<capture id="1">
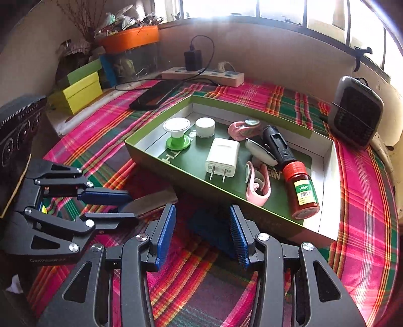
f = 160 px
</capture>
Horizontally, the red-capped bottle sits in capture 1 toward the right.
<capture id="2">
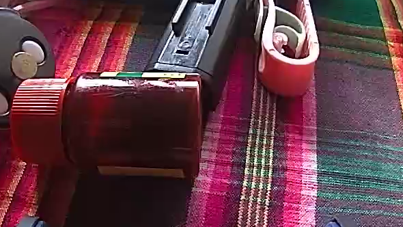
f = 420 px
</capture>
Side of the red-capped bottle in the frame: left.
